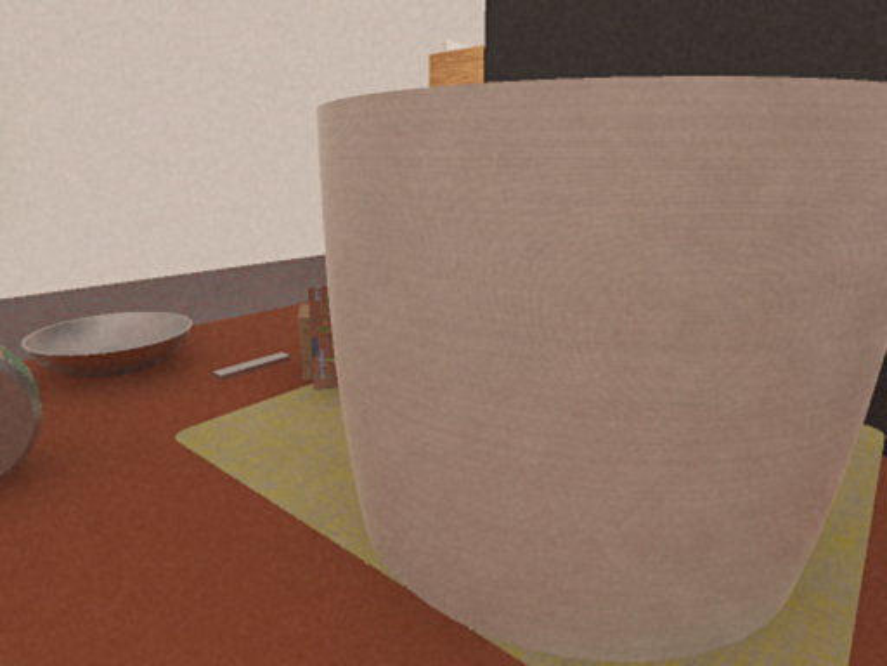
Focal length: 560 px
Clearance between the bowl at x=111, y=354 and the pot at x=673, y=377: 223mm
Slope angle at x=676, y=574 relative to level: 84°
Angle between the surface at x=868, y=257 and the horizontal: 90°
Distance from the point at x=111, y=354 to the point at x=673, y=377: 420mm
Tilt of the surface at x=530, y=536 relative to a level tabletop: 84°
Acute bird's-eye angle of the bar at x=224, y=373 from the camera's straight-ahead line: 41°
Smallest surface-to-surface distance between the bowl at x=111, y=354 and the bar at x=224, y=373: 43mm
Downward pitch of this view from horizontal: 17°
